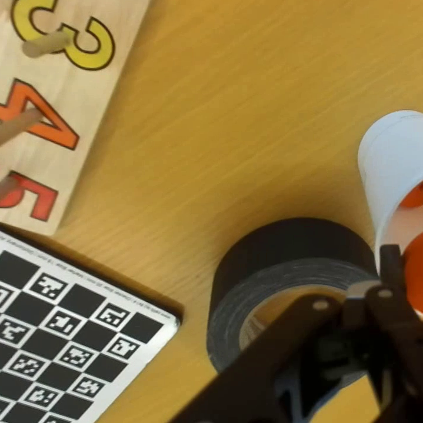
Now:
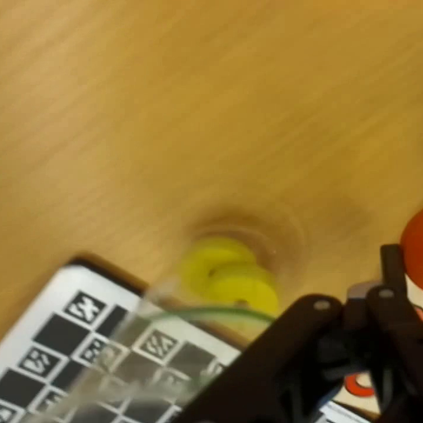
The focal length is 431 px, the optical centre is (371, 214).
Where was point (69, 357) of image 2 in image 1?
out of view
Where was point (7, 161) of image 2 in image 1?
out of view
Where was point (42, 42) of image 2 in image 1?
out of view
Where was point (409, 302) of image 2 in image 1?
on the gripper
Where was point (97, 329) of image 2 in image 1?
out of view
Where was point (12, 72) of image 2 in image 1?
out of view
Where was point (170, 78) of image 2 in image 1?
out of view
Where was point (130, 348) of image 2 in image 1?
out of view
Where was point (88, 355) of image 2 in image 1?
out of view
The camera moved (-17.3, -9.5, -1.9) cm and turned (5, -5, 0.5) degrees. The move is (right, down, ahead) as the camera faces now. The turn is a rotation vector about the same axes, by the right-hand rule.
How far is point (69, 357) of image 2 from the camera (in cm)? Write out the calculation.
Match in image 1: out of view, so can't triangulate
Depth by eye ≈ 22.2 cm
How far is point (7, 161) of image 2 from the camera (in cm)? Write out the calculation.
Match in image 1: out of view, so can't triangulate
Depth by eye ≈ 18.8 cm
